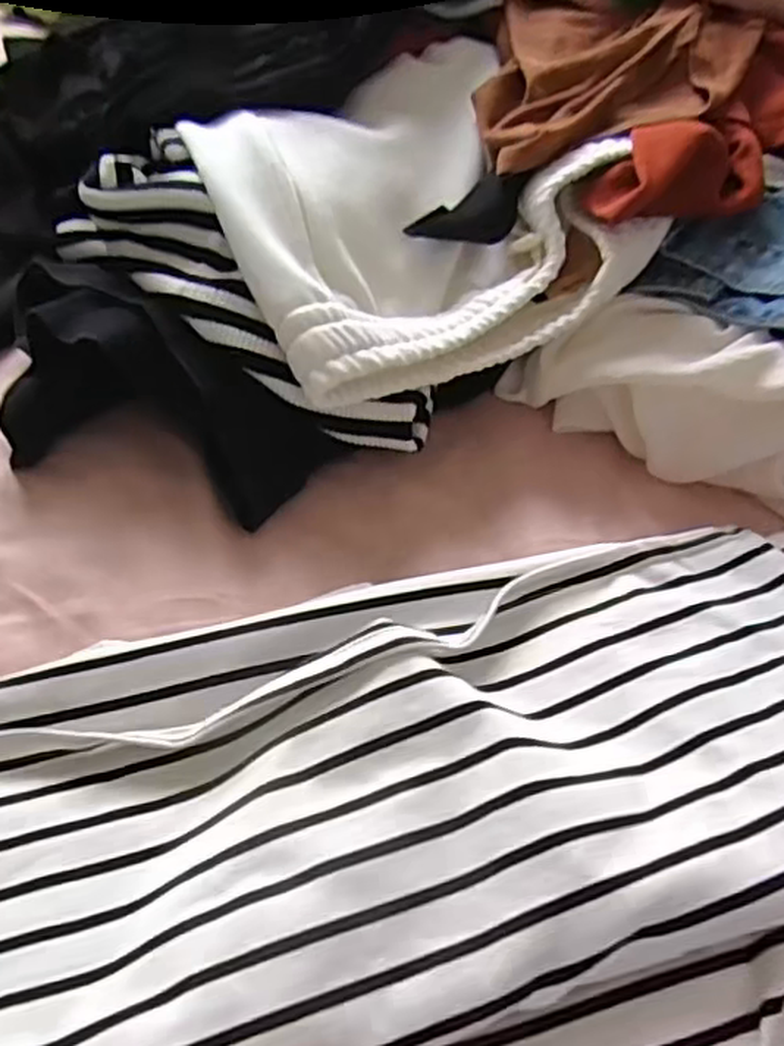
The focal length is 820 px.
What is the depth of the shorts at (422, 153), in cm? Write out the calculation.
Endpoints: (239, 271), (631, 140)
Physical span: about 25.2 cm
Span in pixels = sqrt((631 - 239)^2 + (271 - 140)^2) = 413 px
Depth = focal length * physical span / span in pixels = 820 * 25.2 / 413 = 50.0 cm
